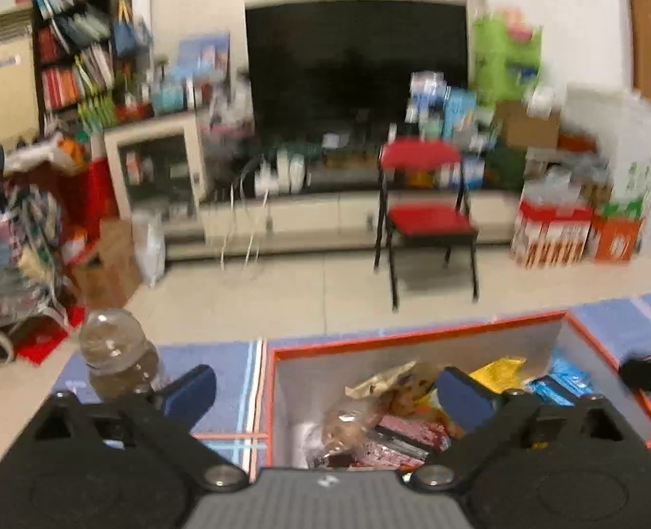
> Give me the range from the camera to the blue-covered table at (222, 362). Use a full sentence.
The blue-covered table at (222, 362) sits 41.9cm from the camera.
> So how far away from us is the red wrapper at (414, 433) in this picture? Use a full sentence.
The camera is separated from the red wrapper at (414, 433) by 23.5cm.
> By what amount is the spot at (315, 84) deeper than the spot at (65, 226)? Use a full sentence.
The front-to-back separation from the spot at (65, 226) back to the spot at (315, 84) is 28.4cm.
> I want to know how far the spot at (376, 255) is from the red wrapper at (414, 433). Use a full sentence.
As the crow flies, the spot at (376, 255) to the red wrapper at (414, 433) is 118.5cm.
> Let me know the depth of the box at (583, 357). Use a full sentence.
Looking through the camera, the box at (583, 357) is about 27.0cm away.
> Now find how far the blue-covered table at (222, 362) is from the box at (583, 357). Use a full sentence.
Measured in 3D, the distance from the box at (583, 357) to the blue-covered table at (222, 362) is 40.0cm.
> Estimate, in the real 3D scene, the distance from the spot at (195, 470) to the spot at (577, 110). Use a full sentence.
Going straight from the spot at (195, 470) to the spot at (577, 110) covers 223.0cm.
